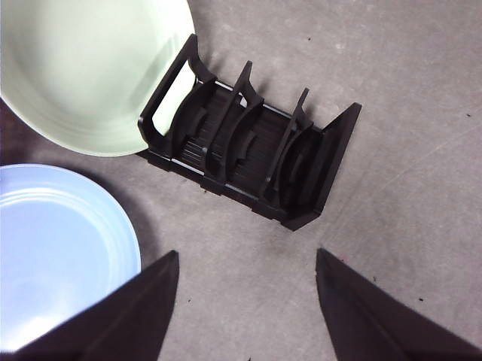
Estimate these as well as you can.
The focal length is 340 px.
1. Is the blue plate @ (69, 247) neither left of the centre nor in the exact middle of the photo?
no
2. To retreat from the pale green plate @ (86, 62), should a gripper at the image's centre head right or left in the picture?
right
